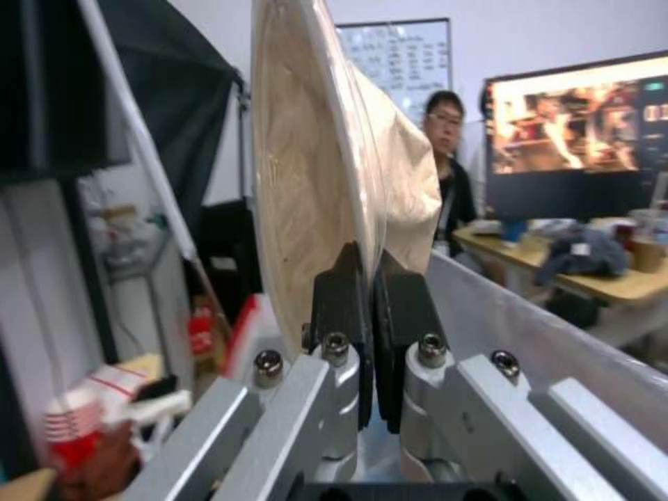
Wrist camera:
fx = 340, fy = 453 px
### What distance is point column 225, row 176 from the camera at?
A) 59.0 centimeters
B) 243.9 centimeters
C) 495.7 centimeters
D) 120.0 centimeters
B

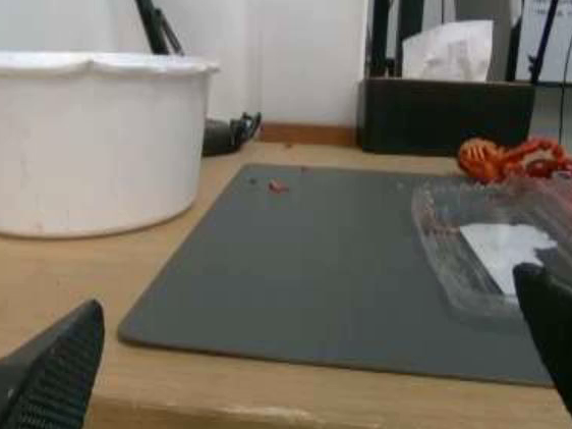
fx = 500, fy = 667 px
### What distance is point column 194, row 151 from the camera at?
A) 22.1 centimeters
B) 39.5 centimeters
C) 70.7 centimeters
B

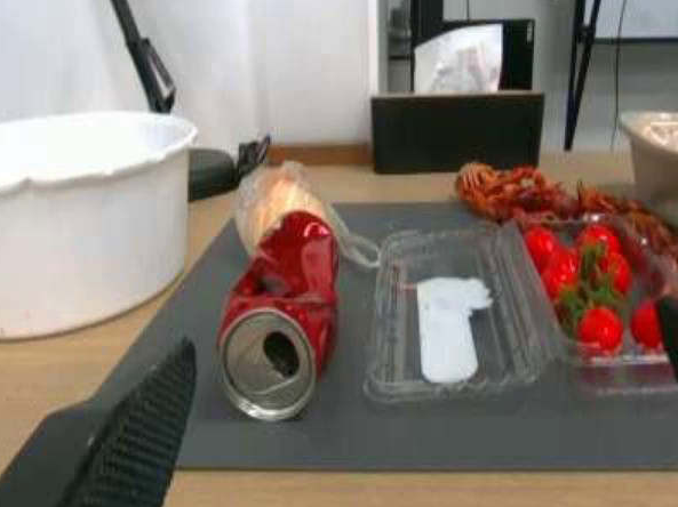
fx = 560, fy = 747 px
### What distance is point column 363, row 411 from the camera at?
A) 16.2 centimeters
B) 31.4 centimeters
B

